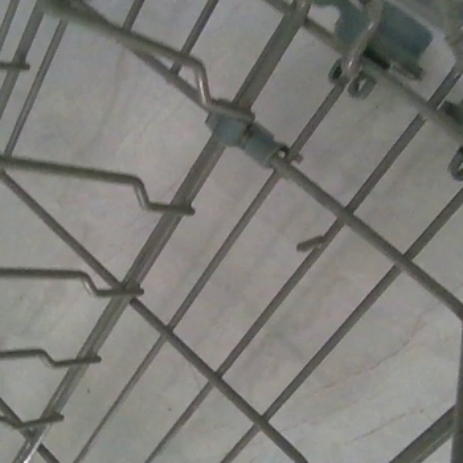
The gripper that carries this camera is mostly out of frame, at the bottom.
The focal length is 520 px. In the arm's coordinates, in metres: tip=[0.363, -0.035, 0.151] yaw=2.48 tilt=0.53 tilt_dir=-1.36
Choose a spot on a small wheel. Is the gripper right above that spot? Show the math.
Small wheel: pixel (461, 166)
Spot straight below the gripper: (375, 303)
Gap right in the image ≈ 0.031 m
Gap up in the image ≈ 0.056 m
Image right, in the arm's axes = (cos(yaw), sin(yaw)) = (cos(2.48), sin(2.48)) = (-0.789, 0.614)
Image up, in the arm's axes = (-sin(yaw), cos(yaw)) = (-0.614, -0.789)
Move = gap right × image right + gap up × image up = 0.031 × (-0.789, 0.614) + 0.056 × (-0.614, -0.789) = (-0.059, -0.025) m
New position = tip + move = (0.363, -0.035) + (-0.059, -0.025) = (0.304, -0.060) m
Distance to move = √((-0.059)² + (-0.025)²) = 0.064 m
Lined up (within 0.02 m)? 0.064 ≥ 0.02, so no
